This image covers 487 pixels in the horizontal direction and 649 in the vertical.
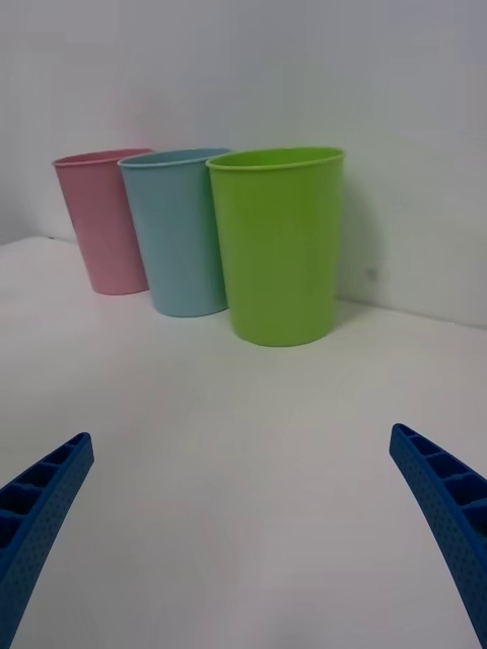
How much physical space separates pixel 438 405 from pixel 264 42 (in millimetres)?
491

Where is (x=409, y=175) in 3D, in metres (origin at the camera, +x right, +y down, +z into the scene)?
(0.207, -0.185, 0.483)

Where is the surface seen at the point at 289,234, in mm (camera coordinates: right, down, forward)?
(56, -103, 443)

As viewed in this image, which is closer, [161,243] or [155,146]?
[161,243]

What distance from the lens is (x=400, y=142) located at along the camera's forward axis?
18.58 inches

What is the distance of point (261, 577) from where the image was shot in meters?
0.267

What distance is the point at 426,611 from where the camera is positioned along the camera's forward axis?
241 millimetres

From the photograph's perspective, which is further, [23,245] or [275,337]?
[23,245]

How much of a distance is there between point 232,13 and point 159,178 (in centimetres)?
24.2

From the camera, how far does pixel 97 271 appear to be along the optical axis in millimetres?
690

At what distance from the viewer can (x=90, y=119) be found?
0.763 metres

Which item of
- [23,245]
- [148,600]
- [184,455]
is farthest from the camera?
[23,245]

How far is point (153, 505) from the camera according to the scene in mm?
323

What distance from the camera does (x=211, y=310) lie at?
2.001 feet

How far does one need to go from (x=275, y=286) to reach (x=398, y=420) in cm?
20.0

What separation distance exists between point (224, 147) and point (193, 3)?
187 millimetres

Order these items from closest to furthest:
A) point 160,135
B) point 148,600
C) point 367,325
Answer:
point 148,600 → point 367,325 → point 160,135

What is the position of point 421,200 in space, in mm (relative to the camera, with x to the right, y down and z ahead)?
(224, -157, 487)

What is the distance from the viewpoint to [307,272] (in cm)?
47.0

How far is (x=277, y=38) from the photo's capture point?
499 mm

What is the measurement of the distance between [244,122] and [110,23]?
0.294 meters

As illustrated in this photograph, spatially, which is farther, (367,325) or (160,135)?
(160,135)

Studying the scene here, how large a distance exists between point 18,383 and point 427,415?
1.540 ft
